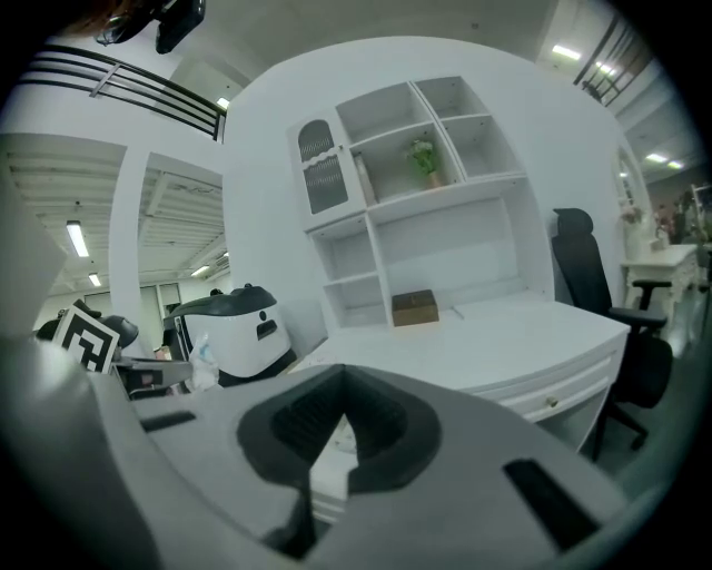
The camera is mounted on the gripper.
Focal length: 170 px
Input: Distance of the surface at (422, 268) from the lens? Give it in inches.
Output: roughly 31.9 in
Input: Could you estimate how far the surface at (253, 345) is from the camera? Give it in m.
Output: roughly 0.676 m
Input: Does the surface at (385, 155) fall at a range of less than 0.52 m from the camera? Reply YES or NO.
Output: NO
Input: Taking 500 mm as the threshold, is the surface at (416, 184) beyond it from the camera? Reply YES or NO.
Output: YES
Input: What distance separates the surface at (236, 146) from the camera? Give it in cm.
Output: roughly 112.5 cm
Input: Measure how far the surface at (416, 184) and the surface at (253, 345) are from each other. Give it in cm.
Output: roughly 109.7 cm
